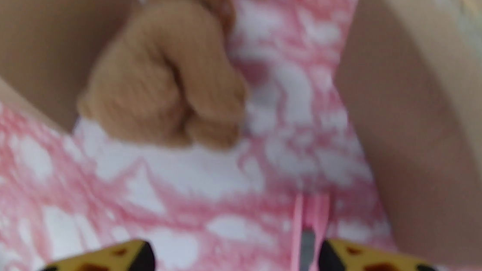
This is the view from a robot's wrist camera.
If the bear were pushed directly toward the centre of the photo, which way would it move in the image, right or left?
Right.

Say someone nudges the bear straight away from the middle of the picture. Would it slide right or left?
Left.

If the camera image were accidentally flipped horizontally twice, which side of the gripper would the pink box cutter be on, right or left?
Right.

